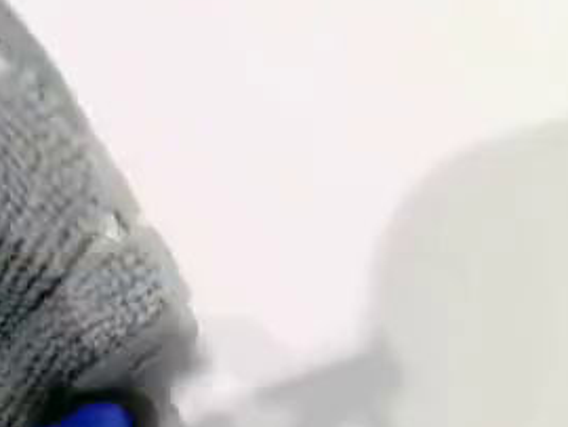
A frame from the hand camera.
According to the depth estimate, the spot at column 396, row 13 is 12.8 cm from the camera.
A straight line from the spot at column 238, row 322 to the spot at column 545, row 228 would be 4.5 cm long.
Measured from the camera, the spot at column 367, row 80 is 13.1 cm away.
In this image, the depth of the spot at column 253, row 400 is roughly 14.5 cm.
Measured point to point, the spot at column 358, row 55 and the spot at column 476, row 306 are 3.8 cm apart.
